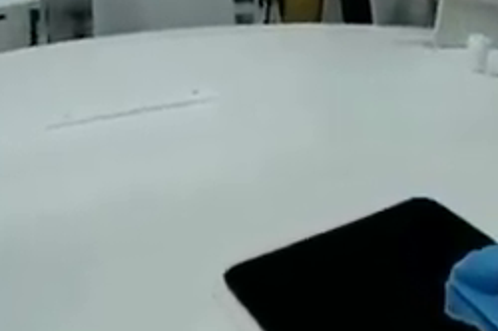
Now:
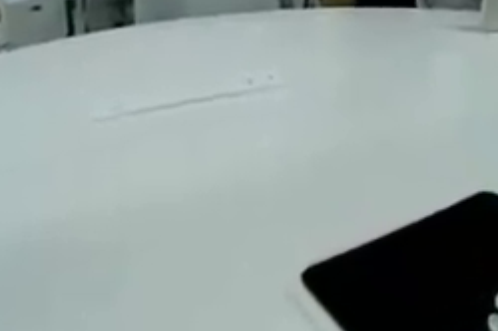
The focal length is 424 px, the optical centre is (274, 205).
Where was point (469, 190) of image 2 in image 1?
[403, 196]
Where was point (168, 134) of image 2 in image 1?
[113, 143]
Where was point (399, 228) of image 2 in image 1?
[328, 232]
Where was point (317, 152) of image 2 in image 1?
[255, 161]
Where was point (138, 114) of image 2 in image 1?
[87, 124]
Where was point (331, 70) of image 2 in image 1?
[279, 84]
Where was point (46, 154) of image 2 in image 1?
out of view
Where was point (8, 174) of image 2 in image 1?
out of view
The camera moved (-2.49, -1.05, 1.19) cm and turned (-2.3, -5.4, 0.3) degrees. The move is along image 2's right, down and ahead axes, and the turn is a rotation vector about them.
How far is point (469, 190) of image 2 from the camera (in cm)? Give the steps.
In image 1: (403, 196)
Lens distortion: too large to triangulate
Estimated depth ≈ 40.3 cm
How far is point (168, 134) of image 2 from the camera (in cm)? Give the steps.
In image 1: (113, 143)
Lens distortion: too large to triangulate
Estimated depth ≈ 50.5 cm
